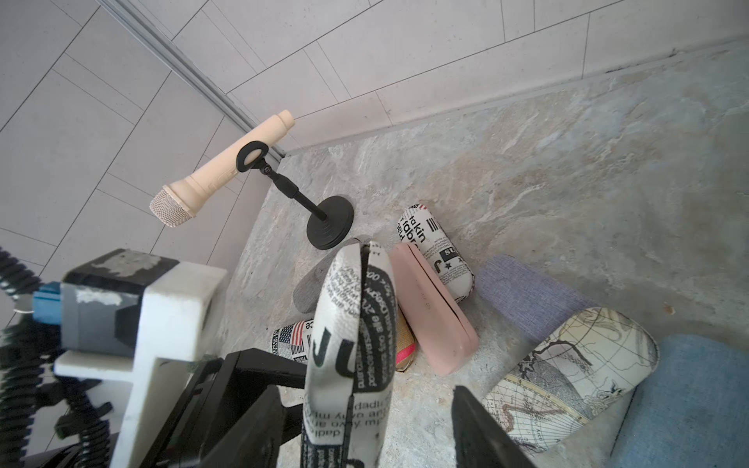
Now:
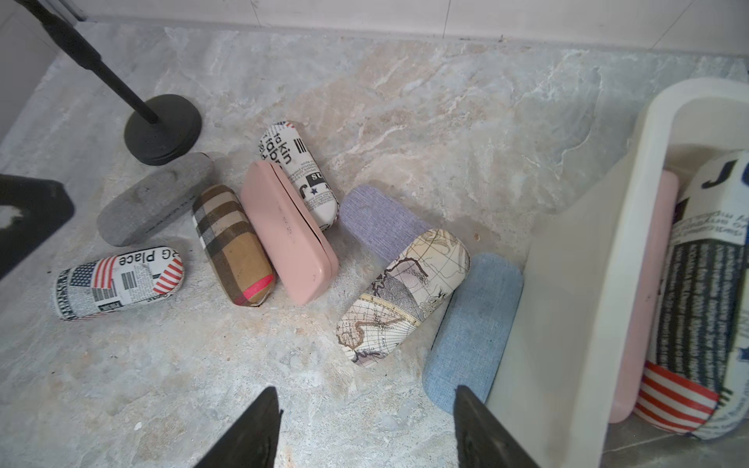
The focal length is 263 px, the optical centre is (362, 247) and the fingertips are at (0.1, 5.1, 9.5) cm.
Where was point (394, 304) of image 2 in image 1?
[549, 392]
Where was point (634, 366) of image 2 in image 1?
out of view
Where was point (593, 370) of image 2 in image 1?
out of view
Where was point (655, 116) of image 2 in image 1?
out of view
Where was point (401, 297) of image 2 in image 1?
[557, 385]
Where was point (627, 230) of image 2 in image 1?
out of view
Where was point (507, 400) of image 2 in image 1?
out of view
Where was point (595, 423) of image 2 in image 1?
out of view
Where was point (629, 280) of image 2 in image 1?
out of view
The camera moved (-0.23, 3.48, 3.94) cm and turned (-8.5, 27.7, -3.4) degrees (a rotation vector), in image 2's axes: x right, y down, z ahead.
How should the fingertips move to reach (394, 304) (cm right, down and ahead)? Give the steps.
In image 1: (549, 392)
Lens distortion: small, but non-square pixels can throw off triangulation
Estimated depth: about 26.7 cm
Right of the camera: about 3.2 cm
Down from the camera: about 5.4 cm
Offset = (right, down, depth) - fingertips = (3.2, 5.4, 26.7) - (0.1, 5.1, 9.5) = (3.1, 0.3, 17.2) cm
Between the fingers? no
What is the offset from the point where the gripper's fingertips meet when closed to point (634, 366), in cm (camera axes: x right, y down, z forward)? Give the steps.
In image 1: out of view, so can't triangulate
Estimated depth: about 14.7 cm
Right of the camera: about 15.3 cm
Down from the camera: about 6.1 cm
Offset = (right, down, depth) - fingertips = (15.3, 6.1, 14.7) - (0.1, 5.1, 9.5) = (15.2, 1.0, 5.2) cm
Between the fingers? no
